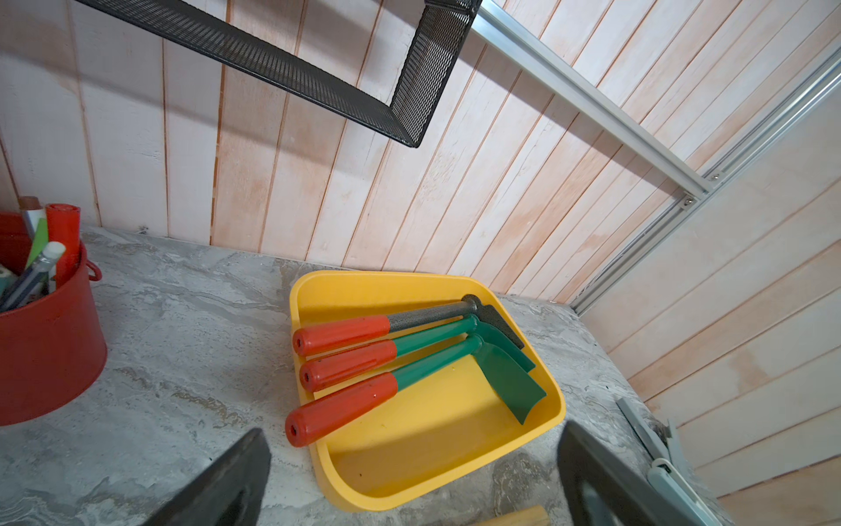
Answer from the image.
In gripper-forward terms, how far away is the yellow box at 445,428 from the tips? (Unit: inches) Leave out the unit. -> 7
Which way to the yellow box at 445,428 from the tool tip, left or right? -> right
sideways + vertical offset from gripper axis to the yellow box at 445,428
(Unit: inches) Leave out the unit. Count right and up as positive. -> (2, -10)
